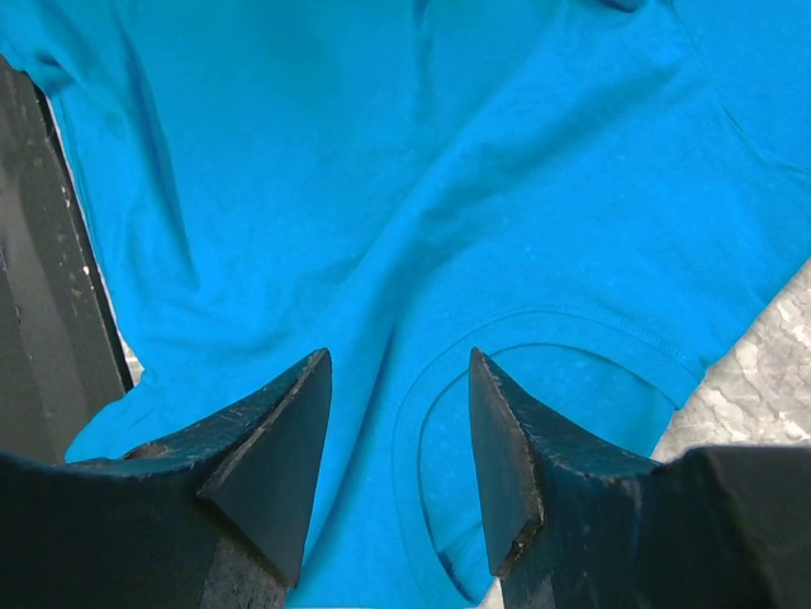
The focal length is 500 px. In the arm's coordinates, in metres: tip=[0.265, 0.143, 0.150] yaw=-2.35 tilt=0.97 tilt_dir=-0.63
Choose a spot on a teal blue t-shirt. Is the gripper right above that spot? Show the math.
Teal blue t-shirt: pixel (561, 187)
Going straight down, the gripper lands at: (459, 354)
Gap right in the image ≈ 0.059 m
Gap up in the image ≈ 0.093 m
Image right, in the arm's axes = (cos(yaw), sin(yaw)) = (cos(-2.35), sin(-2.35)) = (-0.703, -0.711)
Image up, in the arm's axes = (-sin(yaw), cos(yaw)) = (0.711, -0.703)
Move = gap right × image right + gap up × image up = 0.059 × (-0.703, -0.711) + 0.093 × (0.711, -0.703) = (0.025, -0.107) m
New position = tip + move = (0.265, 0.143) + (0.025, -0.107) = (0.290, 0.036) m
Distance to move = √(0.025² + (-0.107)²) = 0.110 m
Lined up (within 0.02 m)? 0.110 ≥ 0.02, so no
